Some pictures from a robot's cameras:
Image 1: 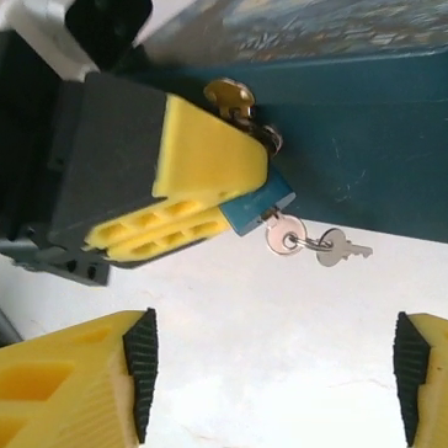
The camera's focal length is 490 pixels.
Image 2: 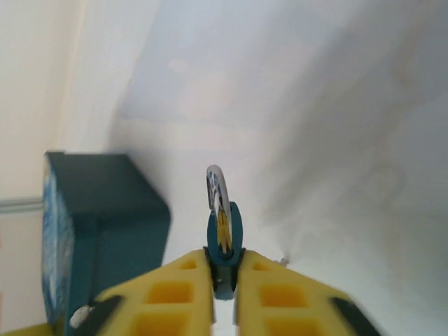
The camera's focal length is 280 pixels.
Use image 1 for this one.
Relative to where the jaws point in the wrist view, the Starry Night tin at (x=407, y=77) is 1.4 in up.
